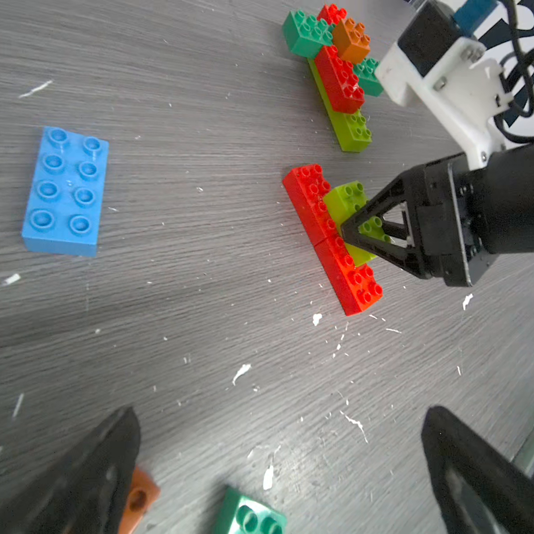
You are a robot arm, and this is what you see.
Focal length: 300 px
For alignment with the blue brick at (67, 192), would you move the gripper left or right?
Left!
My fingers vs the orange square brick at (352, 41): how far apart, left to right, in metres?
0.081 m right, approximately.
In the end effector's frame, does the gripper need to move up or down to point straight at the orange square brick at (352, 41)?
Move up.
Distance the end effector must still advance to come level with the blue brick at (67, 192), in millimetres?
Roughly 98 mm.
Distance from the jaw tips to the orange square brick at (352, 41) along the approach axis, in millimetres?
The orange square brick at (352, 41): 312 mm.
